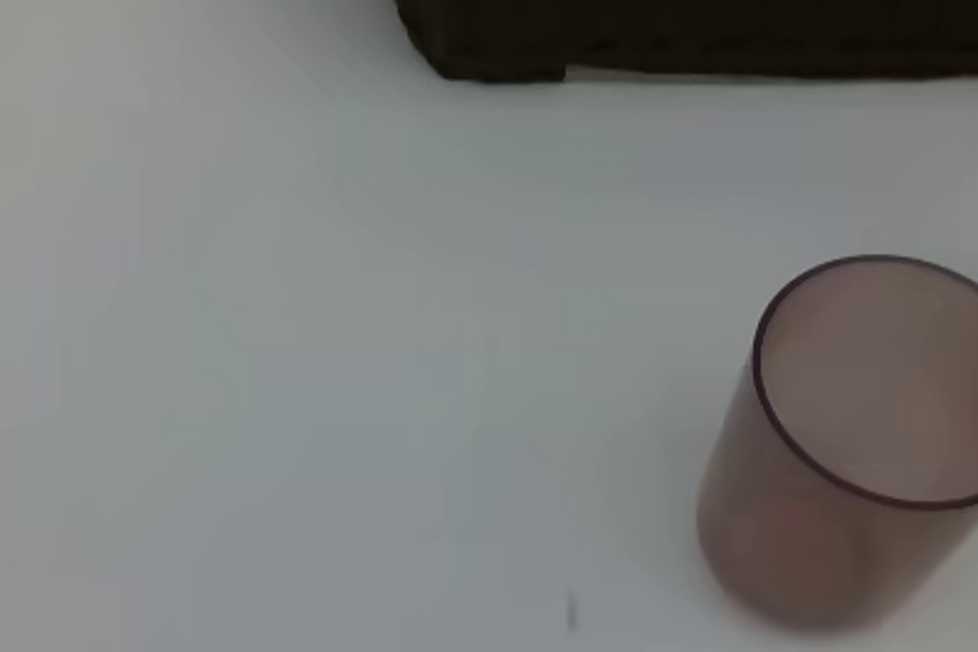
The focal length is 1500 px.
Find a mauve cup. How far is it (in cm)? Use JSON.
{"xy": [892, 408], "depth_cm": 40.7}
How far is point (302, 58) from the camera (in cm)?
55.5
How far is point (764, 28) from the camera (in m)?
0.512
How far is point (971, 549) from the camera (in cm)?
45.0
